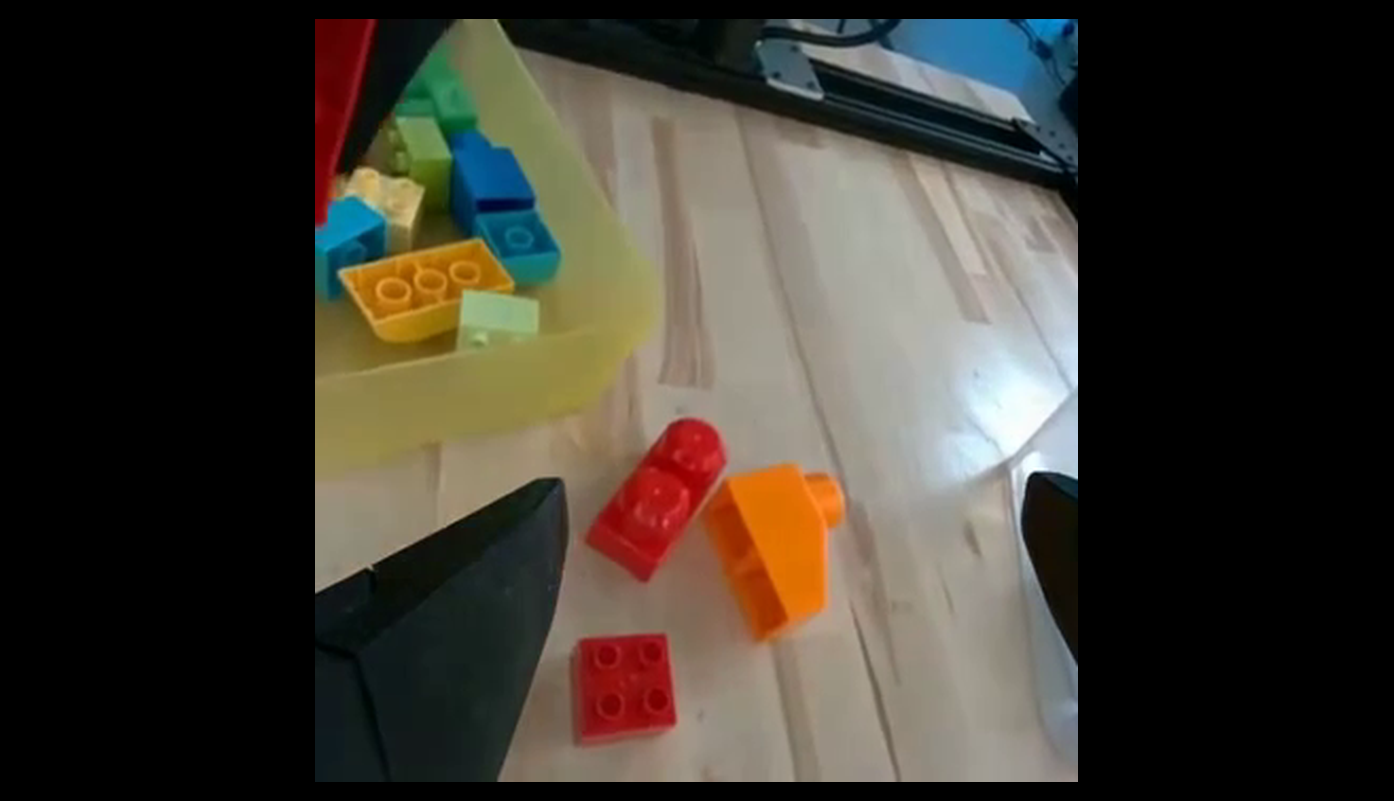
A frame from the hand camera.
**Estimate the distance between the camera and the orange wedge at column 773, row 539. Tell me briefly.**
Around 281 mm.

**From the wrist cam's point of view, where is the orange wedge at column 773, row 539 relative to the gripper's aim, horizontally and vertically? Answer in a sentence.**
I'd say 1 mm to the left and 97 mm down.

